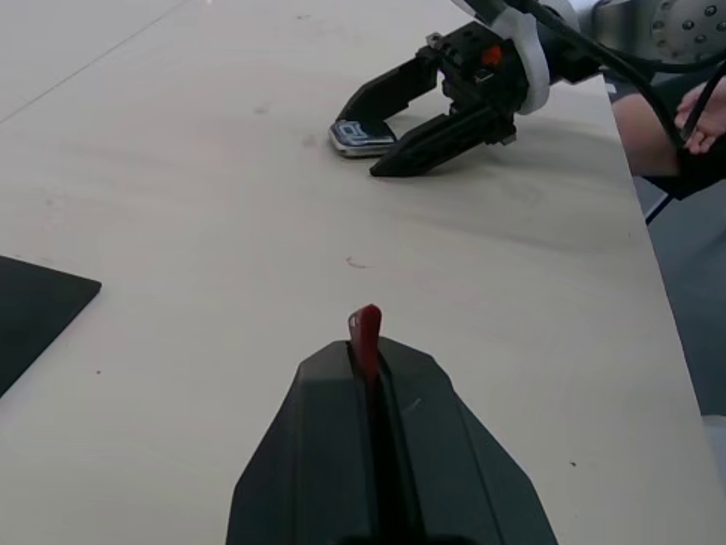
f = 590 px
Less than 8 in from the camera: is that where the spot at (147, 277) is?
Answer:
no
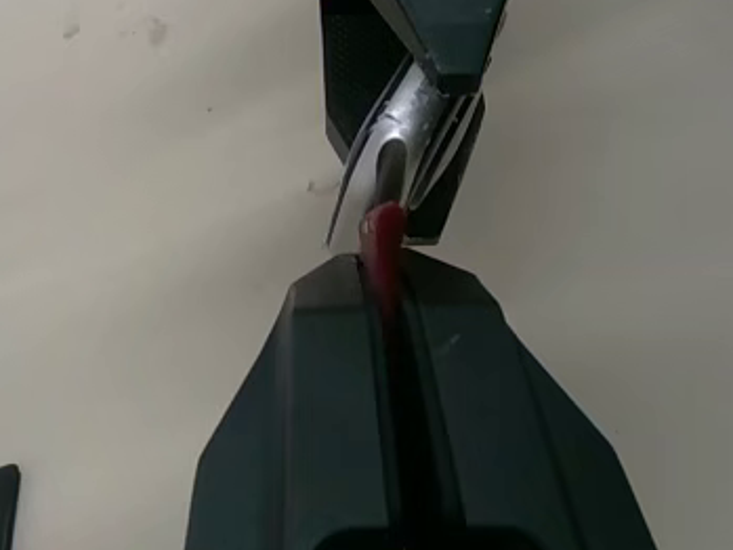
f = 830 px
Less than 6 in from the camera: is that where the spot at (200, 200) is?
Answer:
no
